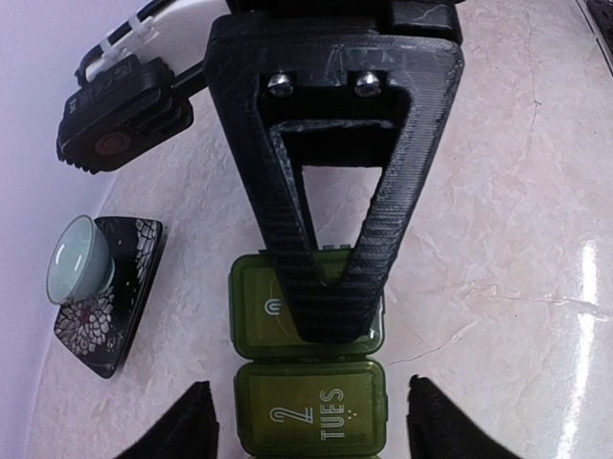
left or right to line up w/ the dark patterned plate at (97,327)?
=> That's left.
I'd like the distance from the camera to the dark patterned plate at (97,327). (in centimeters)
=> About 36.0 cm from the camera.
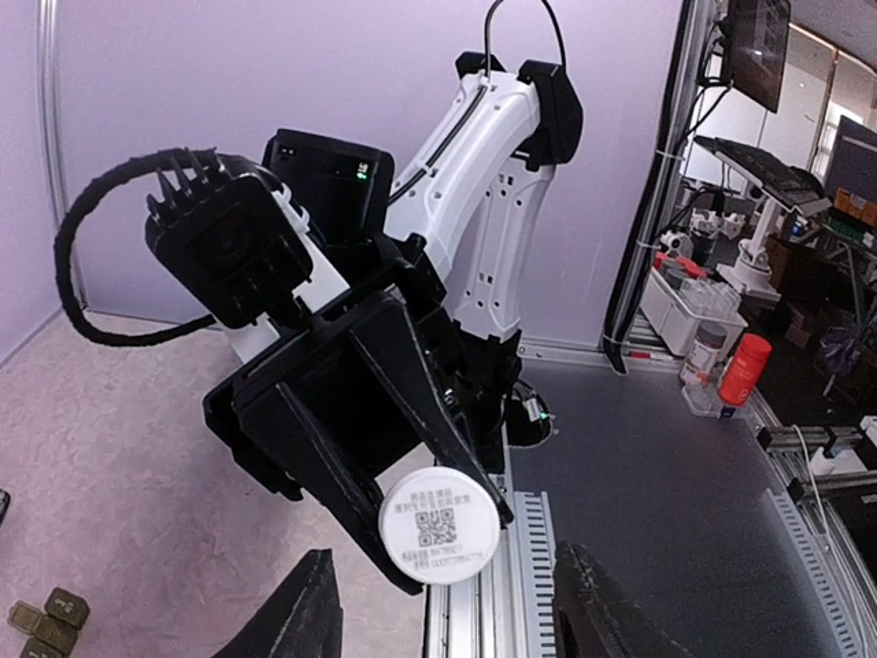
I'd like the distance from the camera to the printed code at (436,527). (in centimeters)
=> About 9.6 cm from the camera.
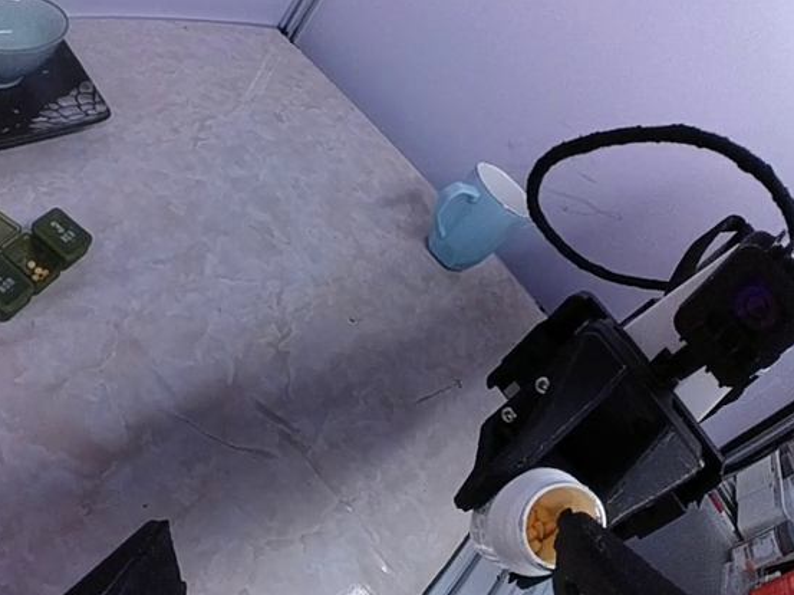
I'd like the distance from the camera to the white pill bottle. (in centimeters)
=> About 11.1 cm from the camera.
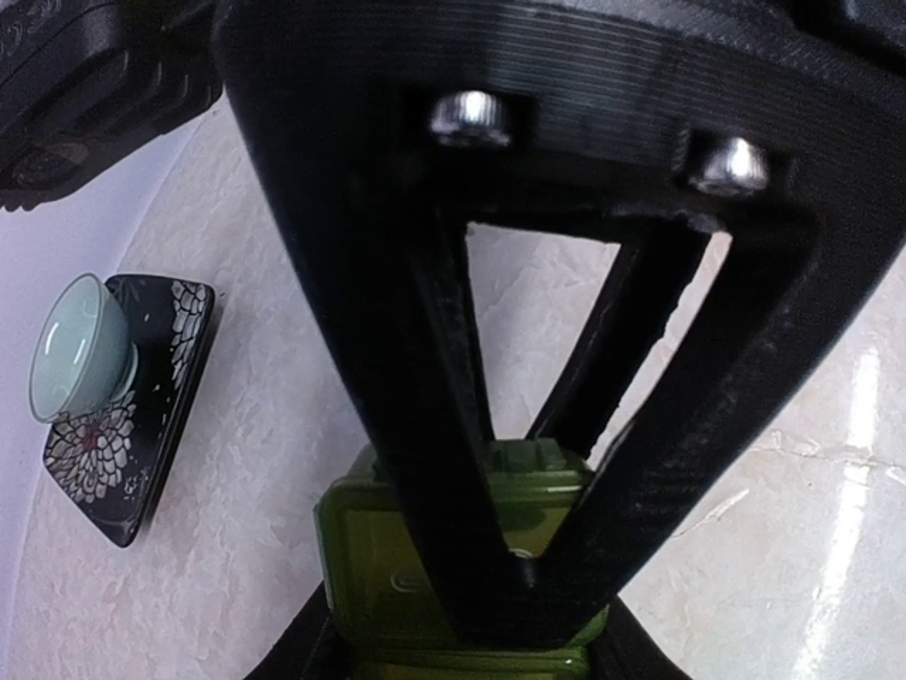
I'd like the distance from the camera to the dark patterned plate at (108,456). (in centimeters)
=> About 32.0 cm from the camera.
